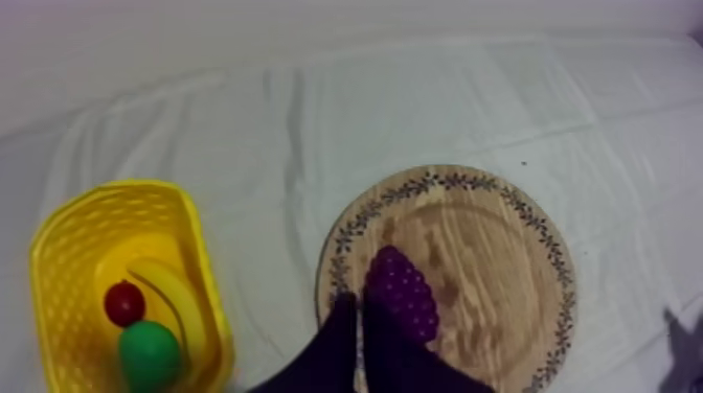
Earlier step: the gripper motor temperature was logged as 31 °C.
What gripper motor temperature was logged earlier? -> The logged gripper motor temperature was 31 °C.
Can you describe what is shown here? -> A dark gripper reaches toward a purple bunch of grapes on a round wooden plate, with a yellow basket of toy fruit to the left on a white cloth.
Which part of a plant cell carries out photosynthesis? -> The chloroplast
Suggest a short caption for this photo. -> Gripper over toy grapes
distance camera the banana at (176, 298) -> 41.0 cm, roughly.
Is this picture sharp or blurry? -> It is somewhat blurry, with soft edges and little fine detail.
